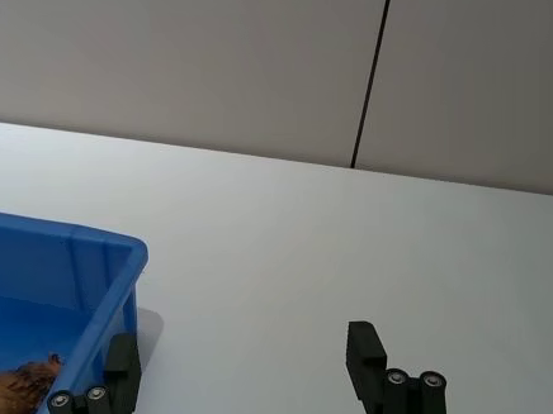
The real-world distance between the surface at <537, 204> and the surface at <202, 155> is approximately 34.9 cm.
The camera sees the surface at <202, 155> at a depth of 55.0 cm.
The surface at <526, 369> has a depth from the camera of 35.9 cm.
